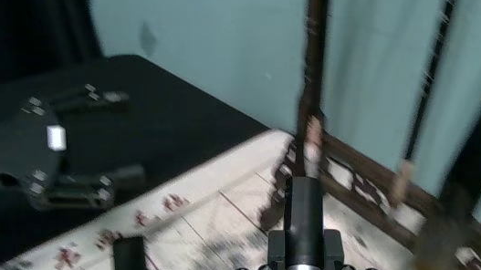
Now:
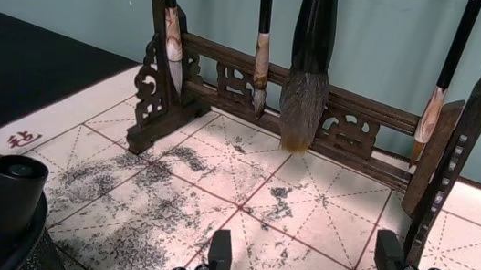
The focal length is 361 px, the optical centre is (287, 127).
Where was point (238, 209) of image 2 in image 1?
out of view
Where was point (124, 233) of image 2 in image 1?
out of view
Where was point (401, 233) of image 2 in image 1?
out of view
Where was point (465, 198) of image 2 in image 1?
out of view
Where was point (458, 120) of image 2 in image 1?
out of view
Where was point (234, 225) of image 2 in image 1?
out of view
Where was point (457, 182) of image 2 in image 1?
out of view
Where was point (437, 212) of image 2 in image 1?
out of view
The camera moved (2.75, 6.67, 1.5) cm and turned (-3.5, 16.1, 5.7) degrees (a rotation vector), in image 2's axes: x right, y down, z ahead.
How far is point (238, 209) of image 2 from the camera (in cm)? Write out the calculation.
Same point in image 1: out of view, so can't triangulate
Depth ~ 29.0 cm
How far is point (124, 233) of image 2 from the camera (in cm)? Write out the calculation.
Same point in image 1: out of view, so can't triangulate
Depth ~ 26.1 cm
